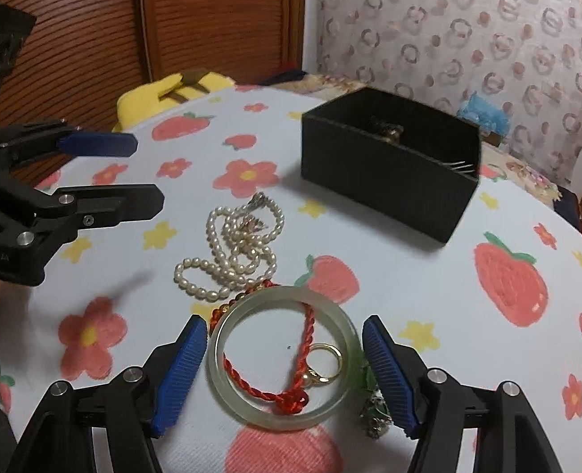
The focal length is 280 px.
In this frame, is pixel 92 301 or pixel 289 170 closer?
pixel 92 301

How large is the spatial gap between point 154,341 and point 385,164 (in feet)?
0.576

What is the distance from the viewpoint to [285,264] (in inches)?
6.45

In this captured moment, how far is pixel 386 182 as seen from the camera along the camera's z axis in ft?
0.582

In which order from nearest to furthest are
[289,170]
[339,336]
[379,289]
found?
[339,336], [379,289], [289,170]

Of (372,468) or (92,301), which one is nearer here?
(372,468)

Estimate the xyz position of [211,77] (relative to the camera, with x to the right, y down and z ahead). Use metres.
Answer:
(-0.216, -0.444, 0.650)

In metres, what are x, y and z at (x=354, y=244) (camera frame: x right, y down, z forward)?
(0.041, 0.005, 0.176)

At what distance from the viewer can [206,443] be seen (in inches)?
3.62

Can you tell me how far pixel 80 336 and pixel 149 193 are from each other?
3.94 inches

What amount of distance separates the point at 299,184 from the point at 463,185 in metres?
0.125

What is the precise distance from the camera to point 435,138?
23.9 centimetres

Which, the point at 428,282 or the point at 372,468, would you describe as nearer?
the point at 372,468

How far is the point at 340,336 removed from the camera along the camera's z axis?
13.2 centimetres

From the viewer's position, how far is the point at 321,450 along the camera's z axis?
0.092 meters

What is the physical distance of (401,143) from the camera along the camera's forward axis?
0.264 m

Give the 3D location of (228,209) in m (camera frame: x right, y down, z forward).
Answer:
(-0.045, -0.020, 0.196)

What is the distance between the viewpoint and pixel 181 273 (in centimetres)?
15.4

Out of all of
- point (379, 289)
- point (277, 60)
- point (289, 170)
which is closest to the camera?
point (379, 289)

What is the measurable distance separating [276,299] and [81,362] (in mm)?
122

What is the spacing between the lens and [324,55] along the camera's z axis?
194.2cm

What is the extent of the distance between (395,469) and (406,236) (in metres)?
0.147

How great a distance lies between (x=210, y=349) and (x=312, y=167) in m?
0.151
